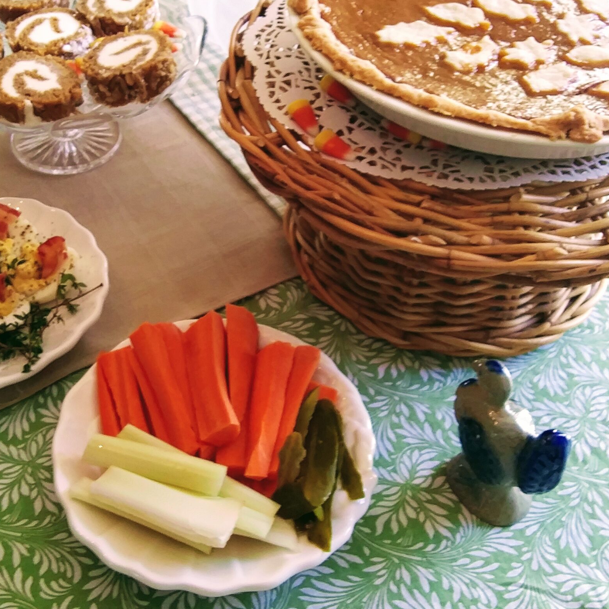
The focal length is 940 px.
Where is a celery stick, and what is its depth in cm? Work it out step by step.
Pixel: (227, 485)
Edges: (123, 427), (275, 511)
Apparent size = √((275 − 123)² + (511 − 427)²) = 174 px
Physical size ≈ 10.0 cm
Depth = focal length × physical size ÷ apparent size = 940 × 10.0 ÷ 174 = 54.0 cm
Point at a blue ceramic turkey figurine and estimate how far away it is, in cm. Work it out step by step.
Pixel: (499, 449)
Edges: (482, 360), (515, 521)
Apparent size = √((515 − 482)² + (521 − 360)²) = 164 px
Physical size ≈ 9.4 cm
Depth = focal length × physical size ÷ apparent size = 940 × 9.4 ÷ 164 = 53.9 cm
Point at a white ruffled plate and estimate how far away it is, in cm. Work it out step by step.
Pixel: (240, 550)
Edges: (66, 511), (371, 493)
Apparent size = √((371 − 66)² + (511 − 493)²) = 306 px
Physical size ≈ 17.4 cm
Depth = focal length × physical size ÷ apparent size = 940 × 17.4 ÷ 306 = 53.5 cm
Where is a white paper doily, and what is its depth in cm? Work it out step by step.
Pixel: (374, 140)
Edges: (245, 56), (604, 175)
Apparent size = √((604 − 245)² + (175 − 56)²) = 378 px
Physical size ≈ 25.0 cm
Depth = focal length × physical size ÷ apparent size = 940 × 25.0 ÷ 378 = 62.2 cm
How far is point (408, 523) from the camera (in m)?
0.58
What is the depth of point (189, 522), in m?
0.52
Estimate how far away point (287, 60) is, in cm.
68.5
